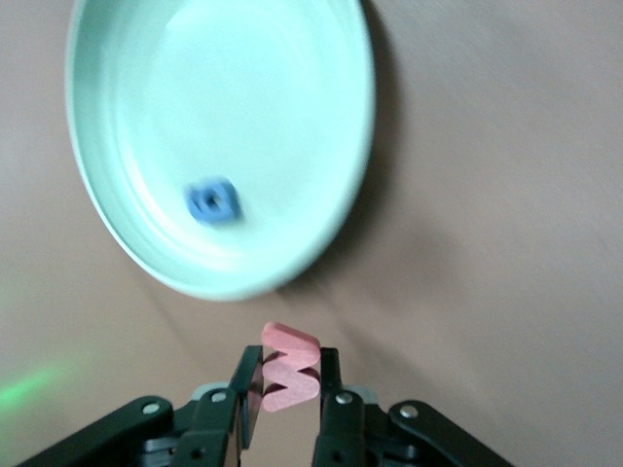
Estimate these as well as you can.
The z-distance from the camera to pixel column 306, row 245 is 176 mm.
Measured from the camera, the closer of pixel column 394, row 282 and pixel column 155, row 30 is pixel column 394, row 282.
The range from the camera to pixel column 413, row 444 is 100 mm.
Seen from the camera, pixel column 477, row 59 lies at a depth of 153 mm.
